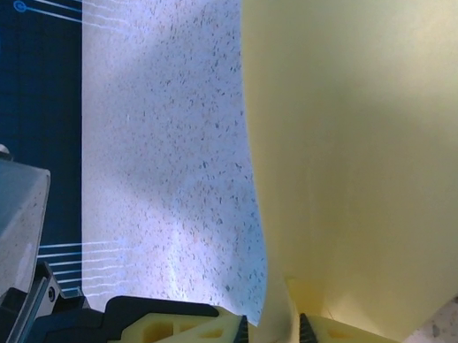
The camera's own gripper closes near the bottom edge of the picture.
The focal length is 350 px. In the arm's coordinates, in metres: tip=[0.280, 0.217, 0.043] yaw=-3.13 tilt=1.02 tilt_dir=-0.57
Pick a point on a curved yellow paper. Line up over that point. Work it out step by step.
Curved yellow paper: pixel (398, 103)
Spot straight below the gripper: (360, 310)
Error right in the image ≈ 0.020 m
Error up in the image ≈ 0.063 m
Image right, in the arm's axes = (cos(yaw), sin(yaw)) = (cos(-3.13), sin(-3.13)) = (-1.000, -0.012)
Image up, in the arm's axes = (-sin(yaw), cos(yaw)) = (0.012, -1.000)
Move = error right · image right + error up · image up = 0.020 · (-1.000, -0.012) + 0.063 · (0.012, -1.000) = (-0.019, -0.063) m
Goal = tip + move = (0.280, 0.217) + (-0.019, -0.063) = (0.261, 0.154) m
Length of the move = √((-0.019)² + (-0.063)²) = 0.066 m
Lined up before the move (within 0.02 m)? 0.066 ≥ 0.02, so no
